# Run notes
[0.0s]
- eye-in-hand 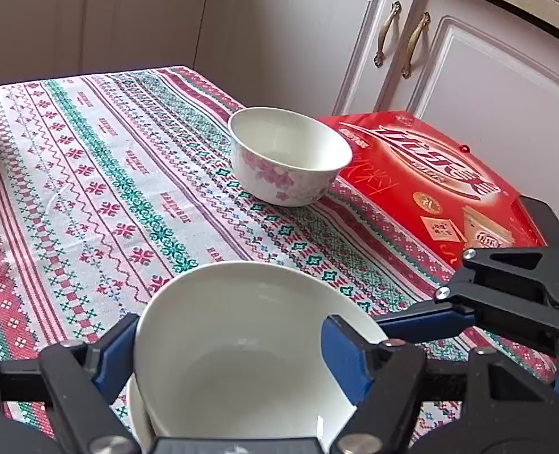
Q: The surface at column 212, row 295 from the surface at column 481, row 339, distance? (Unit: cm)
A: 23.7 cm.
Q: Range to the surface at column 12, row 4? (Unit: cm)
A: 71.7 cm.
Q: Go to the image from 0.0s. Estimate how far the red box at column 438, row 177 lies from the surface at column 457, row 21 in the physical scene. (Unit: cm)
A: 36.3 cm.
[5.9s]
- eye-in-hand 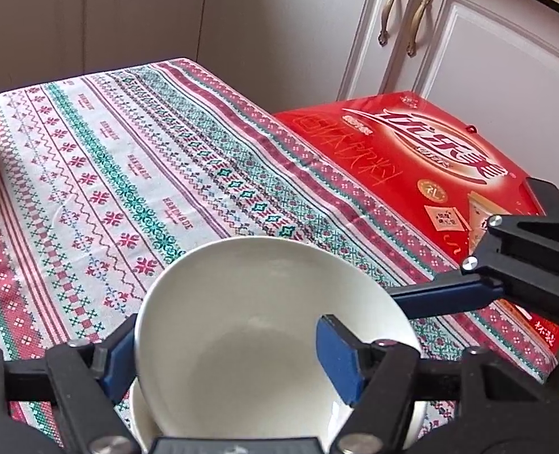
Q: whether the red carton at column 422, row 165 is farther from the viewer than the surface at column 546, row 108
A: No.
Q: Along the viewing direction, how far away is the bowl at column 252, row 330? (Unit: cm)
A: 17.6 cm.
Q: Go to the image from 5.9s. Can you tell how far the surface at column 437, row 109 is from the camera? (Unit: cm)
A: 65.7 cm.
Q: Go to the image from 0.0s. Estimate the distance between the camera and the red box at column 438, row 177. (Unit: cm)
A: 53.2 cm.
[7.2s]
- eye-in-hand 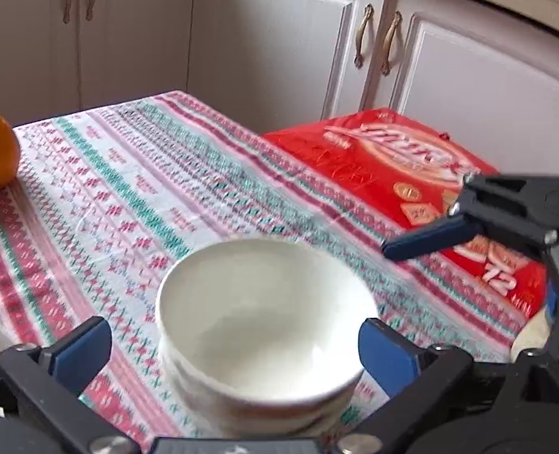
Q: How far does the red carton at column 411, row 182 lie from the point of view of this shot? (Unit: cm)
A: 54.7 cm.
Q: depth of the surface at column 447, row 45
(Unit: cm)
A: 72.2 cm.
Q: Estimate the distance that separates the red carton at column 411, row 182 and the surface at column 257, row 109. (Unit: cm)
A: 68.3 cm.
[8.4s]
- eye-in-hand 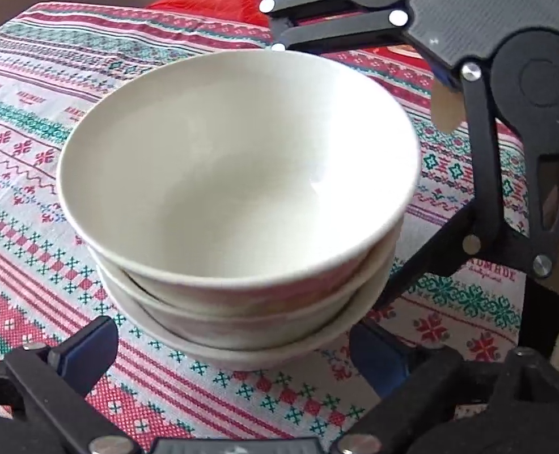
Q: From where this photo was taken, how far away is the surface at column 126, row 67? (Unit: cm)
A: 32.3 cm.
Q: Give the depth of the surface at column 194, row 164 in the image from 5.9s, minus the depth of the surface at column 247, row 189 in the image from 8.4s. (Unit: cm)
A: 22.0 cm.
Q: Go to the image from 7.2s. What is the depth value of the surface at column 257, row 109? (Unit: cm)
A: 113.1 cm.
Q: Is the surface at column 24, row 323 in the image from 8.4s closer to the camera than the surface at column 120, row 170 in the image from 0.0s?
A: Yes.
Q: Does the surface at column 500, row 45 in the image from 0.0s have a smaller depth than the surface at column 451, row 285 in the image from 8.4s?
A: No.
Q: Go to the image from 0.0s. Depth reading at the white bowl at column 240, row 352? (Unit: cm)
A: 18.0 cm.
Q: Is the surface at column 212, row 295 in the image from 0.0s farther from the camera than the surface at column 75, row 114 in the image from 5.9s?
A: No.
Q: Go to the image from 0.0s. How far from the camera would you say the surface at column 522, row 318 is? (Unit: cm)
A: 14.6 cm.
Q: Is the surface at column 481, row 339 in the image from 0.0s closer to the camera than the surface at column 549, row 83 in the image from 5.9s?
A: Yes.
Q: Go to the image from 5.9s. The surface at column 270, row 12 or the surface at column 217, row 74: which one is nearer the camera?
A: The surface at column 270, row 12.
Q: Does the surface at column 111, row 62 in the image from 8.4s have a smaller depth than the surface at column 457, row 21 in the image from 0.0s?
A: Yes.
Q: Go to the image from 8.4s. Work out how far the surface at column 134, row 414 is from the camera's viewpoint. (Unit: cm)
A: 15.4 cm.
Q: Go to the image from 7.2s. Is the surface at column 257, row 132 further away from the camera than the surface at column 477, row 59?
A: Yes.
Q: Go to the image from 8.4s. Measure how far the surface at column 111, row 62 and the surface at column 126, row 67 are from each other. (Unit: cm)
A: 1.9 cm.
